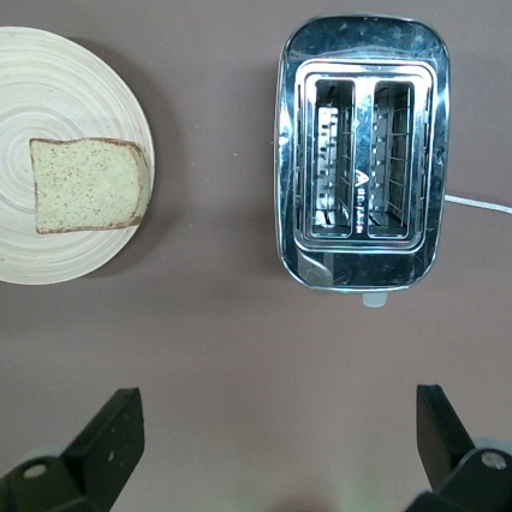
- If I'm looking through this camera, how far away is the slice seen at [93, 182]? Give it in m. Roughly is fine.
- around 0.57 m
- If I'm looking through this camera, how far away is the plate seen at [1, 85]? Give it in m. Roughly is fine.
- around 0.55 m
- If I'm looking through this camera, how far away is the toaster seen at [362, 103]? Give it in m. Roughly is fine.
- around 0.41 m
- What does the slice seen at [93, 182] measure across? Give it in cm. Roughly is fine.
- around 13 cm
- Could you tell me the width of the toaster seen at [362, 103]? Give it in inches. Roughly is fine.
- around 6 in
